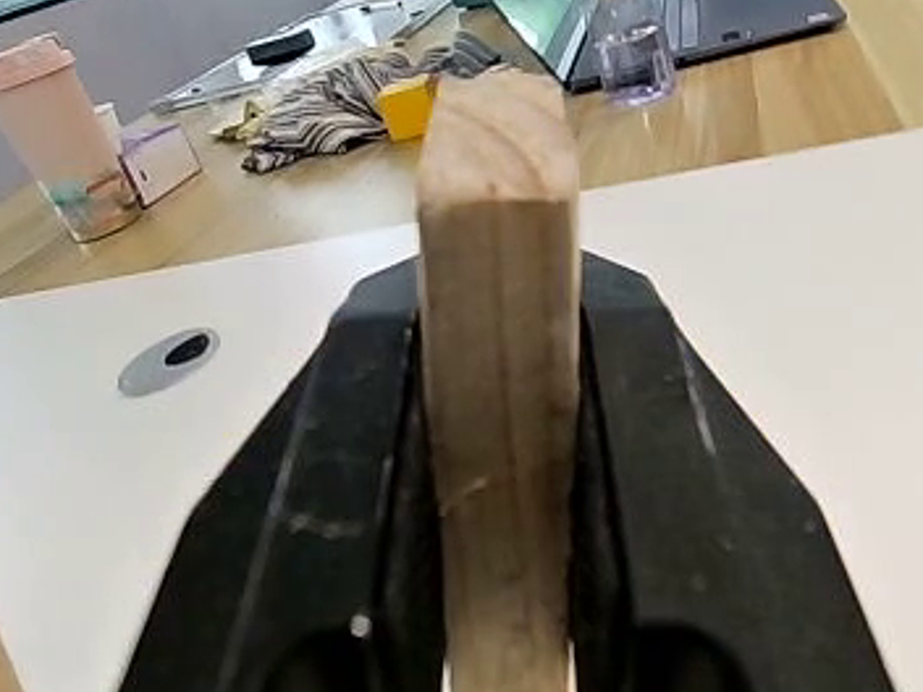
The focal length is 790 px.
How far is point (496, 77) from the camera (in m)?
0.09
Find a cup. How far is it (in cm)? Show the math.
Pixel: (30, 85)
Endpoints: (11, 47), (94, 237)
Span in the image = √((94 − 11)² + (237 − 47)²) = 207 px
Actual span ≈ 17.9 cm
Distance from the camera = focal length × actual span / span in the image = 790 × 17.9 / 207 = 68.3 cm
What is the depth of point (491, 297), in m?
0.07
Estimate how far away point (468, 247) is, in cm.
6.4
